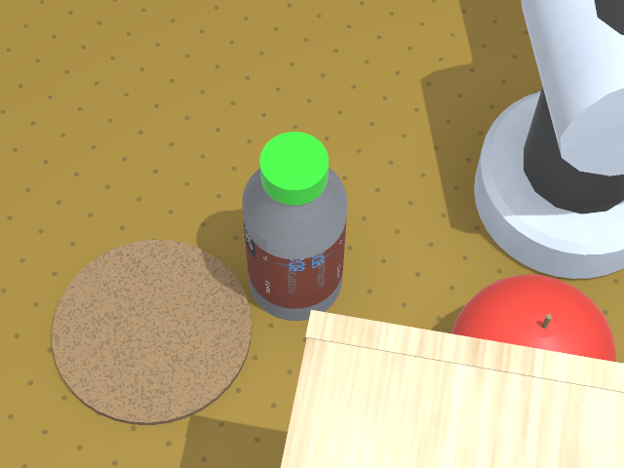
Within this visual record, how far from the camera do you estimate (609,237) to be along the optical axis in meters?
0.594

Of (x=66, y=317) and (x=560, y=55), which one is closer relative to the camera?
(x=560, y=55)

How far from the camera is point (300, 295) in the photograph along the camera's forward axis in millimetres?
583

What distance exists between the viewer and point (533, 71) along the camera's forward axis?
0.685 metres

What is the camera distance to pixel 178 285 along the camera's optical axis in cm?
61.4

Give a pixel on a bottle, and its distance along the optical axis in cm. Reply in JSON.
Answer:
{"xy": [294, 228], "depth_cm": 53.2}

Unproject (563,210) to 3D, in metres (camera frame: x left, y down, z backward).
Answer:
(-0.127, -0.012, -0.601)

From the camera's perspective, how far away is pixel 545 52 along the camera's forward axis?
52.1cm

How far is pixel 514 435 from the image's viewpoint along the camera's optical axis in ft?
1.297

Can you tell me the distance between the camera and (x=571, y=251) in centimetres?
59.4

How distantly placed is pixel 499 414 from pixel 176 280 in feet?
0.842

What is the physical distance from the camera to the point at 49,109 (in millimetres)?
670

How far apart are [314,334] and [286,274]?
15.3cm

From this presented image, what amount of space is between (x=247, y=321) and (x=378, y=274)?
7.4 centimetres

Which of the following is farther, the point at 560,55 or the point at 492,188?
the point at 492,188

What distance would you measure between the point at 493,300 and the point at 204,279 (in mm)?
156

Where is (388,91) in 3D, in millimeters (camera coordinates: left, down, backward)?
(-44, -81, -677)

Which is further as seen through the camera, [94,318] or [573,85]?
[94,318]
